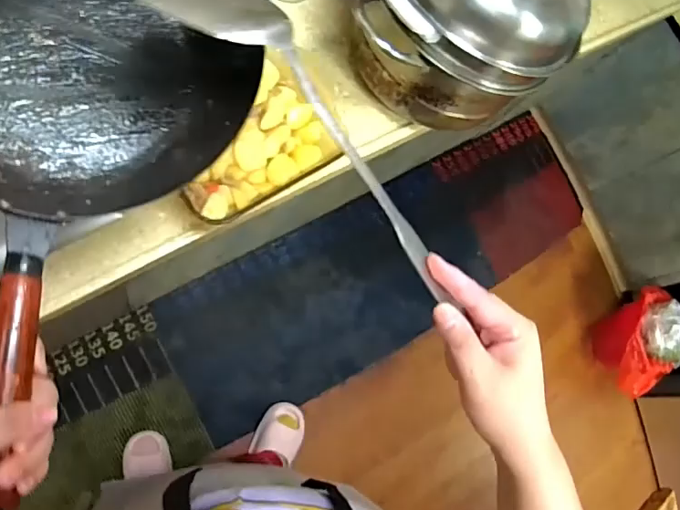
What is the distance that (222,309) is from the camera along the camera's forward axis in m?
1.490

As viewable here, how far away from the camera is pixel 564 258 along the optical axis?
6.684 feet

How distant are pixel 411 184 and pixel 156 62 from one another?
1429 mm

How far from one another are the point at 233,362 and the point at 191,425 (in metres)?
0.200

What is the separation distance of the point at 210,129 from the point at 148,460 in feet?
3.644

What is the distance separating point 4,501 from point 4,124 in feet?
0.918

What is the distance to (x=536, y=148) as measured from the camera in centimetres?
196.1

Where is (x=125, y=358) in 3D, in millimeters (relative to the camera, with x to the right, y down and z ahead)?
(-542, 268, 1349)

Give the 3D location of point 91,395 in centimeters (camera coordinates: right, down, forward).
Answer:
(-61.7, 36.0, 129.6)

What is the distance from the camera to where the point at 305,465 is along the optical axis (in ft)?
4.562

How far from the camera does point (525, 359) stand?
1.219ft

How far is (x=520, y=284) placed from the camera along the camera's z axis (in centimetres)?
206.2

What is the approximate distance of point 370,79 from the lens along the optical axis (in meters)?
0.719

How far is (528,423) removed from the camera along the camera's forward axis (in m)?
0.372

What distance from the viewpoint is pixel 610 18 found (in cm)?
100.5

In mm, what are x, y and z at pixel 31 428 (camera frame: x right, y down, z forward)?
(-174, 103, 280)
